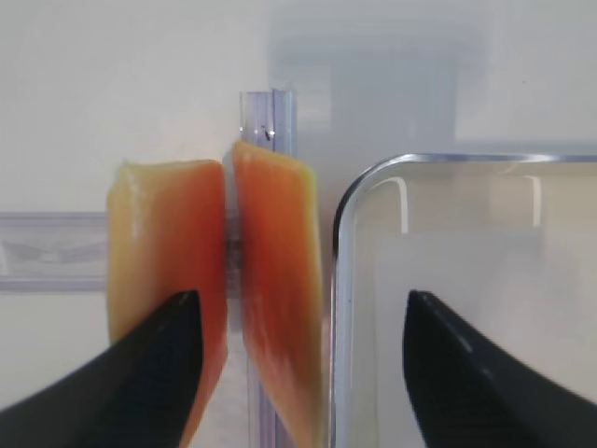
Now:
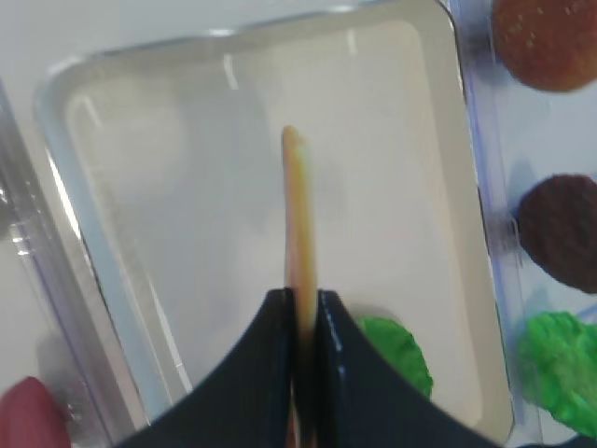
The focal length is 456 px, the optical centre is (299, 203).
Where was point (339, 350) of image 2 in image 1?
on the gripper
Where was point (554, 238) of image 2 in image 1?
out of view
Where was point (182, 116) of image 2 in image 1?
[495, 243]
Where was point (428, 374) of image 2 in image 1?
out of view
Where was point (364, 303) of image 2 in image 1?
out of view
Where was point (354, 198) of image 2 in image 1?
out of view
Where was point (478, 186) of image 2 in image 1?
out of view
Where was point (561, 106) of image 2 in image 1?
out of view
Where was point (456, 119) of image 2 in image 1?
out of view
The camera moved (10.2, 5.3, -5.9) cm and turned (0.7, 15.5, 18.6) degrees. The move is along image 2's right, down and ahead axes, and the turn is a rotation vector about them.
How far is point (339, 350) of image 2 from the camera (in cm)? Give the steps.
Match in image 1: it moves with the camera, so can't triangulate
Depth by eye ≈ 8.6 cm
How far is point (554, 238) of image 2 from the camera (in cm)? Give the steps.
Match in image 1: out of view, so can't triangulate
Depth by eye ≈ 33.3 cm
